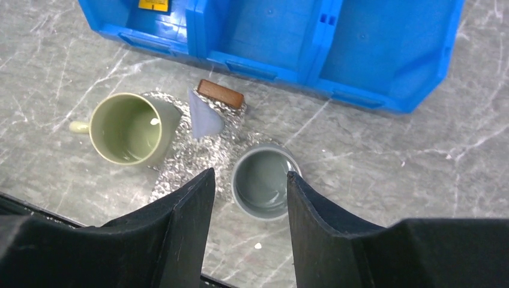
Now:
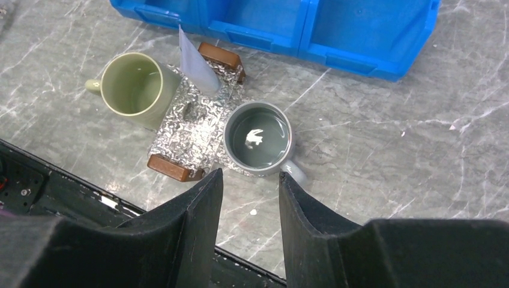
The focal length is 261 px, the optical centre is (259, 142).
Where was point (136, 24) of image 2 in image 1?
[119, 44]
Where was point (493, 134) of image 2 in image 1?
[485, 162]
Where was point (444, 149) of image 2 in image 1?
[440, 177]
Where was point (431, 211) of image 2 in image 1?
hidden
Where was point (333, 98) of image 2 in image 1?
[336, 129]
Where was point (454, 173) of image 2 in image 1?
[448, 200]
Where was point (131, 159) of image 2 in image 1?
[125, 197]
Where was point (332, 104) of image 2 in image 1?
[335, 134]
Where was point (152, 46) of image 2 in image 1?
[140, 70]
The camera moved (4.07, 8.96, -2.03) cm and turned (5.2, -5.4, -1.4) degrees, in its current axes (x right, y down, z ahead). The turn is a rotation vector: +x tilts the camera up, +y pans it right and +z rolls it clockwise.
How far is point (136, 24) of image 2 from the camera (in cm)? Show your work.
Match in image 1: (119, 44)
Lens distortion: small
Without the rotation = (119, 44) rotated by (-5.2, 5.4, 1.4) degrees = (155, 71)
Parallax in y = 71 - 24 = 47 px
Pixels from centre = 71 - 142 = -71 px
Depth = (focal length * move down - pixels from centre * move ahead) / parallax = (261 * 8.96 - (-71) * (-2.03)) / 47 = (2338.56 - 144.13) / 47 = 2194.43 / 47 = 46.7 cm
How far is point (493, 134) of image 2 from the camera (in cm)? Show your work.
Match in image 1: (485, 162)
Lens distortion: small
Without the rotation = (485, 162) rotated by (-5.2, 5.4, 1.4) degrees = (535, 196)
Parallax in y = 196 - 134 = 62 px
Pixels from centre = 196 - 142 = 54 px
Depth = (focal length * move down - pixels from centre * move ahead) / parallax = (261 * 8.96 - 54 * (-2.03)) / 62 = (2338.56 - (-109.62)) / 62 = 2448.18 / 62 = 39.5 cm
